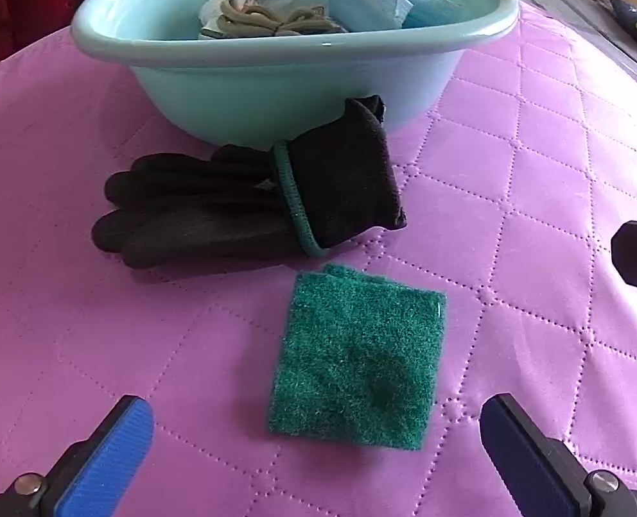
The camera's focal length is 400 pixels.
So how far away from us is the point at x=101, y=84 in this picture? In millimetres, please.

Roughly 275mm.

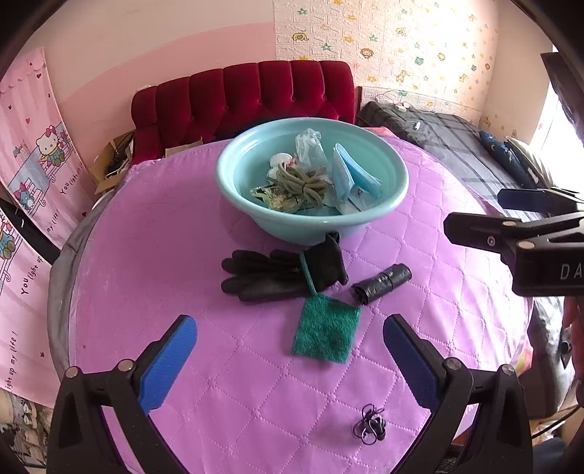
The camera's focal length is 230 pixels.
So how far away from us is the point at x=210, y=371 in this picture? In millimetres, please.

Roughly 221mm.

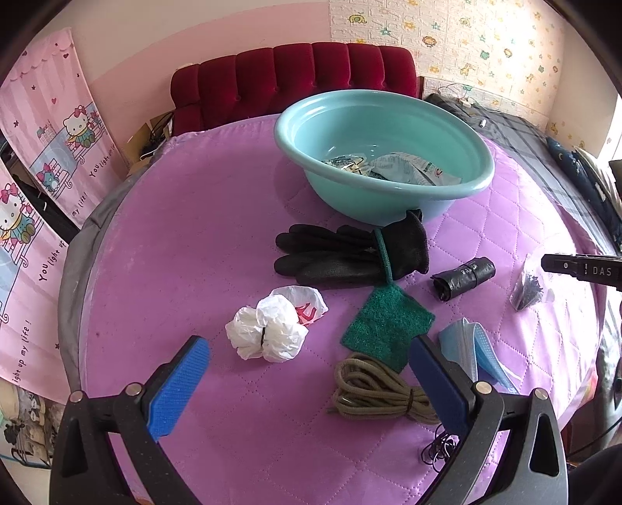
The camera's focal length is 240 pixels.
So how far away from us is the point at x=310, y=326 in this picture? In millimetres, please.

Roughly 219mm.

